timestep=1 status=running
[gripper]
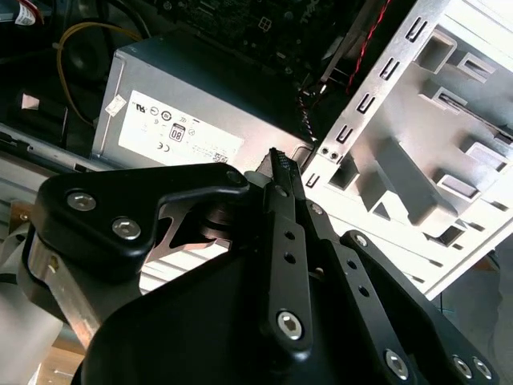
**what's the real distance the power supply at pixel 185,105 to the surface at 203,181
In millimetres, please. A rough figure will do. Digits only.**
115

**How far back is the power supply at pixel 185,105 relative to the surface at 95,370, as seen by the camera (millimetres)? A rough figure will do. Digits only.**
153

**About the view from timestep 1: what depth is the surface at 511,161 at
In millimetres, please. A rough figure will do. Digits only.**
366

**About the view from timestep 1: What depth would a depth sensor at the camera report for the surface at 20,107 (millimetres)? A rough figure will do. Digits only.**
210

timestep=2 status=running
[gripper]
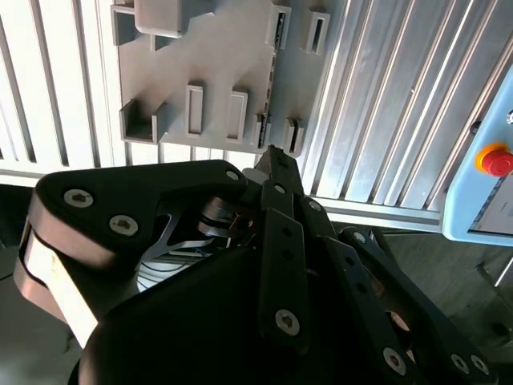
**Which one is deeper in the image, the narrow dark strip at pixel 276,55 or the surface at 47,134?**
surface at 47,134

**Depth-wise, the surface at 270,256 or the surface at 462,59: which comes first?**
surface at 270,256

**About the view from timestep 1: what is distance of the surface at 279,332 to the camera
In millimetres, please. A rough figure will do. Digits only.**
62

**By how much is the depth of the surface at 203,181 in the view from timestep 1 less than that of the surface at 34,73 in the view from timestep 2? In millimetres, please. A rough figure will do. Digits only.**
231

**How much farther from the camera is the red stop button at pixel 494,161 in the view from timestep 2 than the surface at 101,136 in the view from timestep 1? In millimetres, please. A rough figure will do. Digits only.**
122

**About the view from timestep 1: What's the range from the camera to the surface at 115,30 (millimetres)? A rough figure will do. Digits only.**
293

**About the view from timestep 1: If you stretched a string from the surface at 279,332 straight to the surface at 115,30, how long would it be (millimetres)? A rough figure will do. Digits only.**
321

